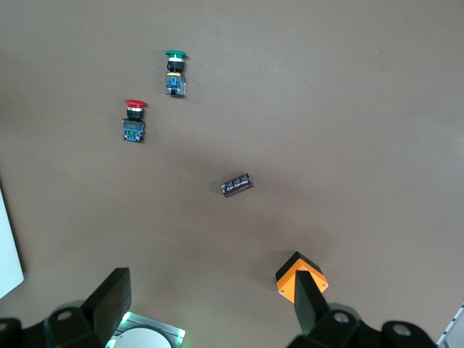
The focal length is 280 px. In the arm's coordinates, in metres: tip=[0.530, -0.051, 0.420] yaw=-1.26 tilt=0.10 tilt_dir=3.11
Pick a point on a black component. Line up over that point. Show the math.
Black component: at (237, 185)
Spot straight below the gripper: (233, 161)
Gap right in the picture ≈ 0.009 m
Gap up in the picture ≈ -0.045 m
Picture right, in the arm's axes = (cos(yaw), sin(yaw)) = (cos(-1.26), sin(-1.26)) = (0.306, -0.952)
Picture up, in the arm's axes = (-sin(yaw), cos(yaw)) = (0.952, 0.306)
Move = gap right × picture right + gap up × picture up = 0.009 × (0.306, -0.952) + (-0.045) × (0.952, 0.306) = (-0.040, -0.022) m
Target = tip + move = (0.530, -0.051) + (-0.040, -0.022) = (0.490, -0.073) m
Distance to move = √((-0.040)² + (-0.022)²) = 0.046 m
Lined up already (within 0.02 m)? 0.046 ≥ 0.02, so no
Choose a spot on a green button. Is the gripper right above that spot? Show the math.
Green button: at (175, 72)
Spot straight below the gripper: (233, 161)
Gap right in the picture ≈ -0.102 m
Gap up in the picture ≈ 0.169 m
Picture right, in the arm's axes = (cos(yaw), sin(yaw)) = (cos(-1.26), sin(-1.26)) = (0.306, -0.952)
Picture up, in the arm's axes = (-sin(yaw), cos(yaw)) = (0.952, 0.306)
Move = gap right × picture right + gap up × picture up = -0.102 × (0.306, -0.952) + 0.169 × (0.952, 0.306) = (0.130, 0.149) m
Target = tip + move = (0.530, -0.051) + (0.130, 0.149) = (0.660, 0.098) m
Distance to move = √(0.130² + 0.149²) = 0.198 m
Lined up (within 0.02 m)? 0.198 ≥ 0.02, so no
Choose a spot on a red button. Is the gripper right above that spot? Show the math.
Red button: at (134, 120)
Spot straight below the gripper: (233, 161)
Gap right in the picture ≈ -0.189 m
Gap up in the picture ≈ 0.085 m
Picture right, in the arm's axes = (cos(yaw), sin(yaw)) = (cos(-1.26), sin(-1.26)) = (0.306, -0.952)
Picture up, in the arm's axes = (-sin(yaw), cos(yaw)) = (0.952, 0.306)
Move = gap right × picture right + gap up × picture up = -0.189 × (0.306, -0.952) + 0.085 × (0.952, 0.306) = (0.023, 0.206) m
Target = tip + move = (0.530, -0.051) + (0.023, 0.206) = (0.553, 0.155) m
Distance to move = √(0.023² + 0.206²) = 0.207 m
Lined up (within 0.02 m)? 0.207 ≥ 0.02, so no
